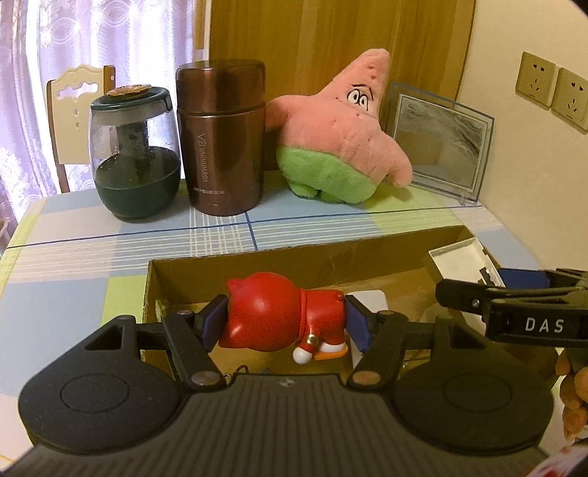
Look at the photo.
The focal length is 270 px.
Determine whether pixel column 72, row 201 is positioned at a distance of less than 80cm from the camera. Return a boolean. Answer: true
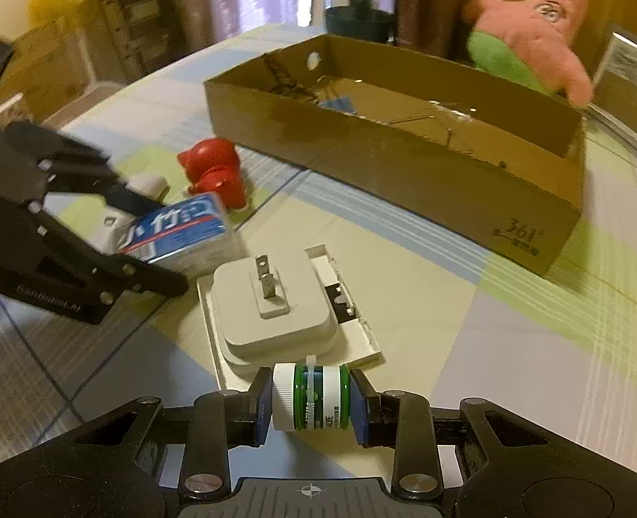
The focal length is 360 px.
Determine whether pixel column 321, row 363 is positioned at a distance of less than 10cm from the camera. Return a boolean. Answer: false
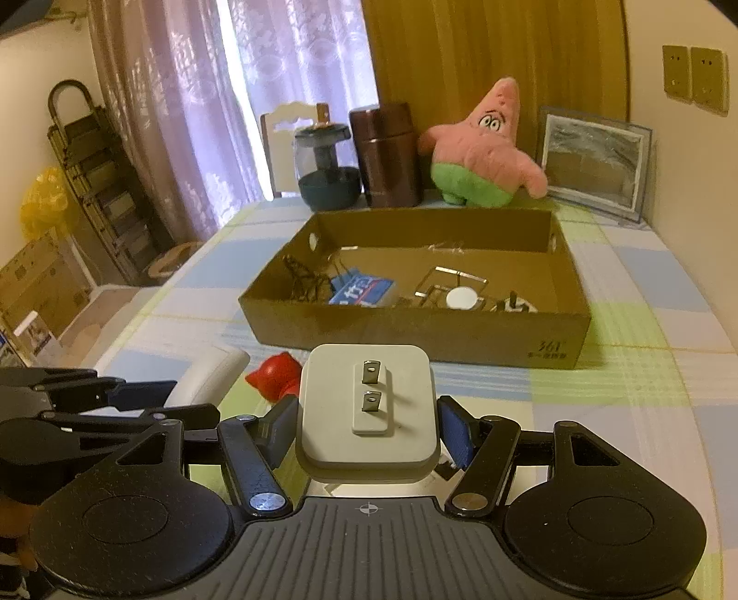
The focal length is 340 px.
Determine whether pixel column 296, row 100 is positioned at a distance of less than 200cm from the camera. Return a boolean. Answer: true
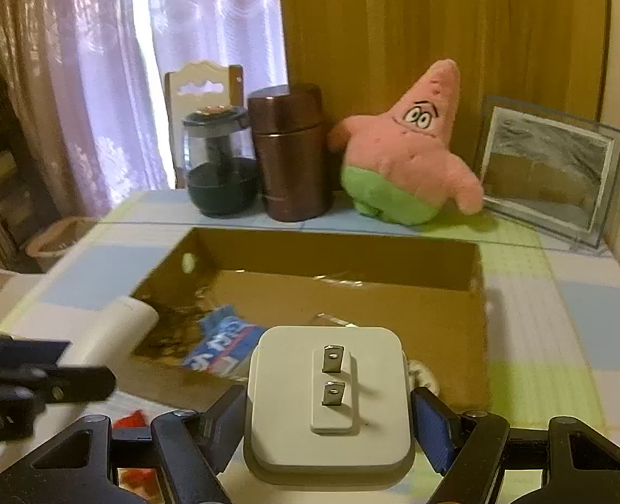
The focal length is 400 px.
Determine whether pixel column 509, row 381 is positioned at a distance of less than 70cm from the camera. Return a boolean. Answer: true
